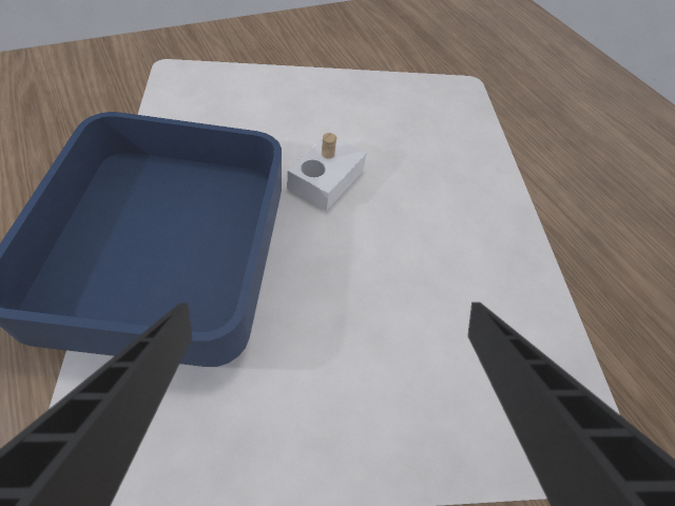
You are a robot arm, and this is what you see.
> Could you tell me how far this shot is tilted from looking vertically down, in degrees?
36
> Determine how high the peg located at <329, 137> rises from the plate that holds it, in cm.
2.2
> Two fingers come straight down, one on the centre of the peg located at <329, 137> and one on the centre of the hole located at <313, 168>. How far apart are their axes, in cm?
2.8
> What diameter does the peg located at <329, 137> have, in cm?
1.5
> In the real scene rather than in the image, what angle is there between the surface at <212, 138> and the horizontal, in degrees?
90
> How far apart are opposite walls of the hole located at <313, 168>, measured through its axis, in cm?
2.5
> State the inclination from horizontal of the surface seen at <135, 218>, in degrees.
0
